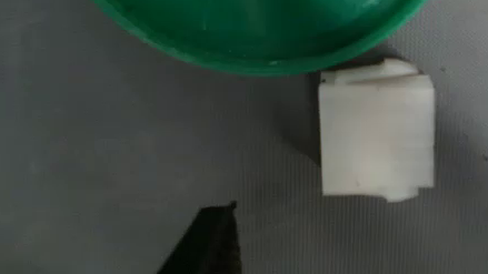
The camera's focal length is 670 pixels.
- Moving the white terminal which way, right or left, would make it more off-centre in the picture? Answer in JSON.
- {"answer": "right"}
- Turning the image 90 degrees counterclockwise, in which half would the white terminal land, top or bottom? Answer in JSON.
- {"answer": "top"}
